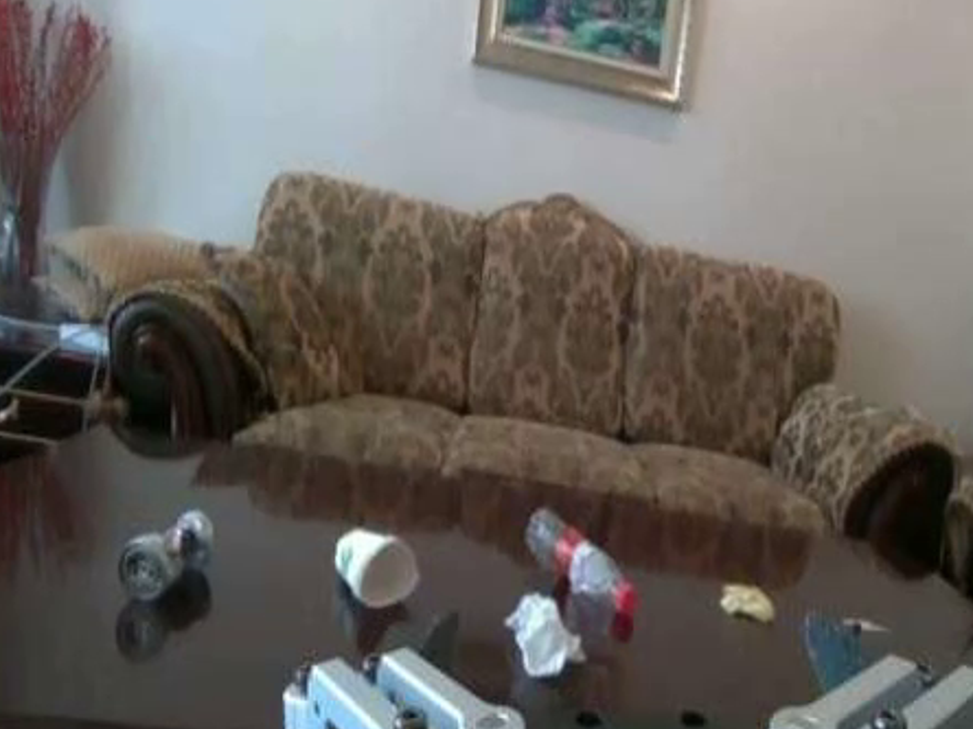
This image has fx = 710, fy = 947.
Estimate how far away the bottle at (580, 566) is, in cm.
105.7
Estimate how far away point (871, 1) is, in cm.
282.2
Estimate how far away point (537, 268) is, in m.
2.519
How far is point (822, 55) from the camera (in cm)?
282.4
